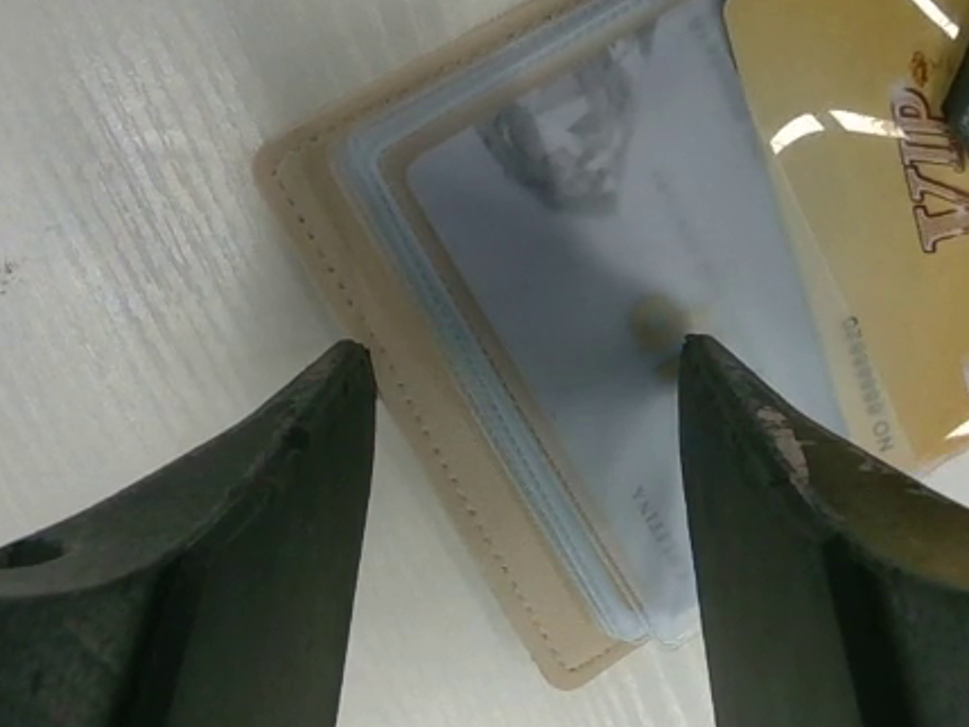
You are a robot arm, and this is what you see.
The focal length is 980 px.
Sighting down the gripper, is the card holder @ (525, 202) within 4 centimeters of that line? yes
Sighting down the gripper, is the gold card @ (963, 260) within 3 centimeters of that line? no
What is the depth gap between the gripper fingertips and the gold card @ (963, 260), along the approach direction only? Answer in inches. about 0.5 inches
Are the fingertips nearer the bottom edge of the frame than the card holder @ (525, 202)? yes
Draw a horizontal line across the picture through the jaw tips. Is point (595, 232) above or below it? above
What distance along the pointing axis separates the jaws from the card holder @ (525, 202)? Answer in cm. about 1.5 centimeters
